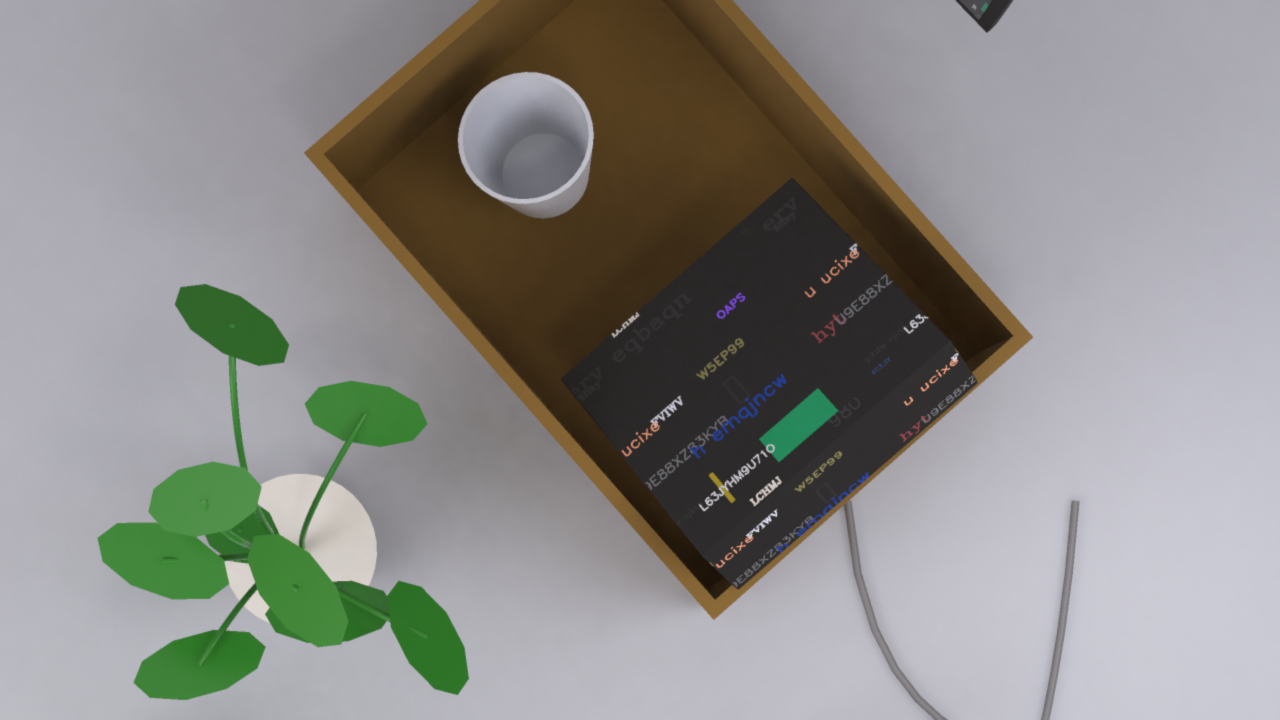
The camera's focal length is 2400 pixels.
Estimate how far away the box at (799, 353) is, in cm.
144.0
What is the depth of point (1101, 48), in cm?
164.4
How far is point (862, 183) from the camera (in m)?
1.513
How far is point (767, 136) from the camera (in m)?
1.639
